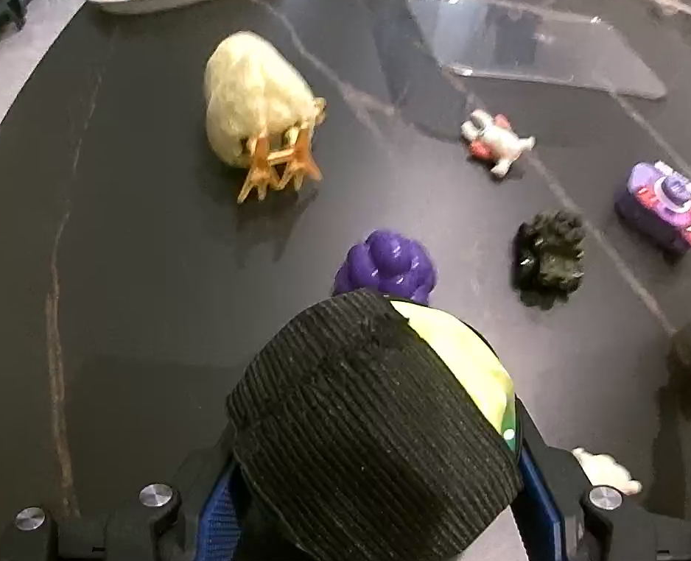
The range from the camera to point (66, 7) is 120.6 centimeters.
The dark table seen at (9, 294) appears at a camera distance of 18.6 centimeters.
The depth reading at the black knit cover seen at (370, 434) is 6.8 centimeters.
